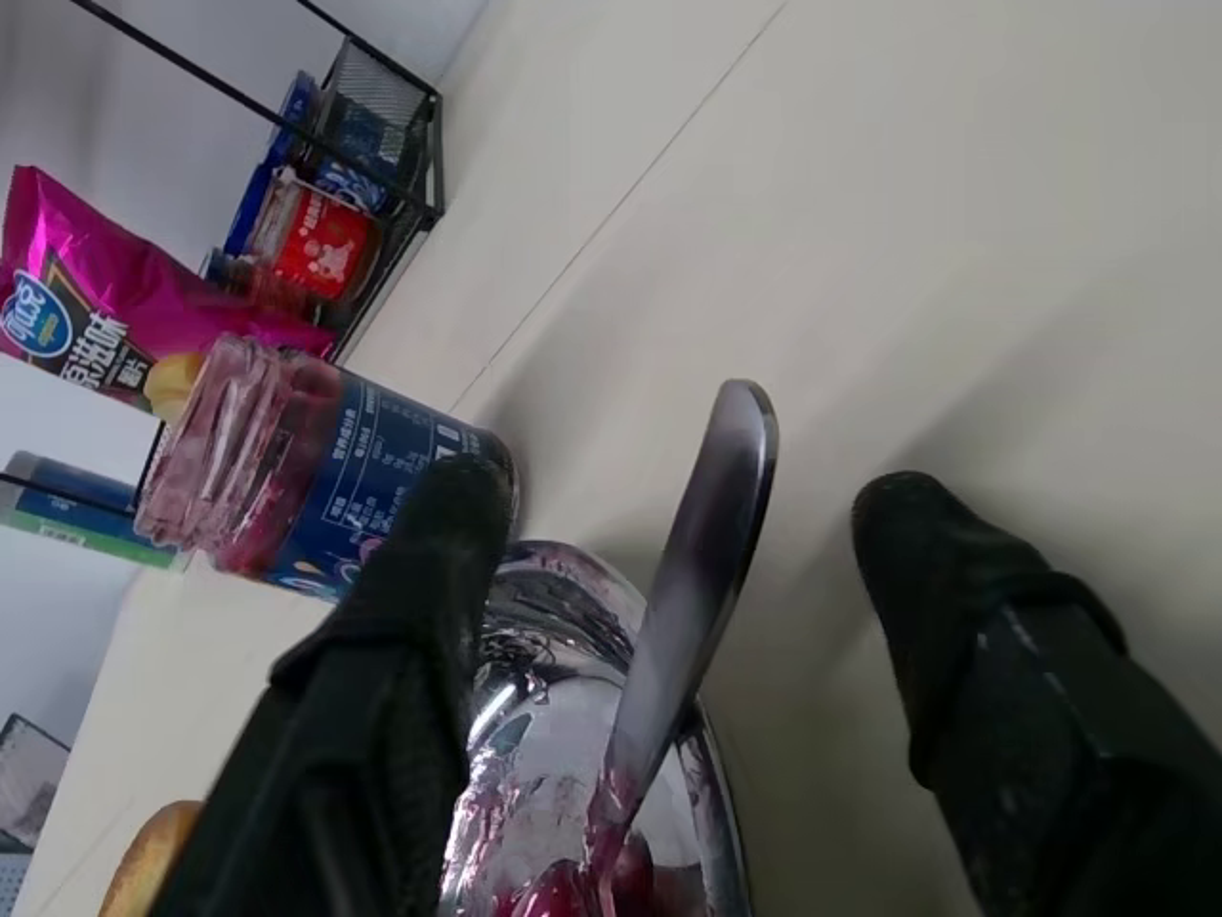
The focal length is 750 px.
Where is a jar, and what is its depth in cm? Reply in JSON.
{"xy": [291, 463], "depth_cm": 17.7}
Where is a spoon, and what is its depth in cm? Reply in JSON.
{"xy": [715, 533], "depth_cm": 8.2}
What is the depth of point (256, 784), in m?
0.06
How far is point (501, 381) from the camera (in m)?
0.25
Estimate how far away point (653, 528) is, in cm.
15.8
